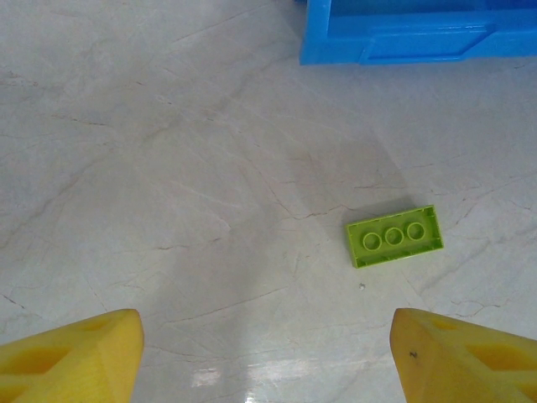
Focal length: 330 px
Estimate the left/right move needed to align the gripper with the lime brick @ (394,237). Report lengths in centimeters. Leave out the unit. Positive means right.
=> 9.2
Determine the axial distance between the fingertips and the lime brick @ (394,237). Report lengths in centimeters. Leave out the unit.
=> 12.9
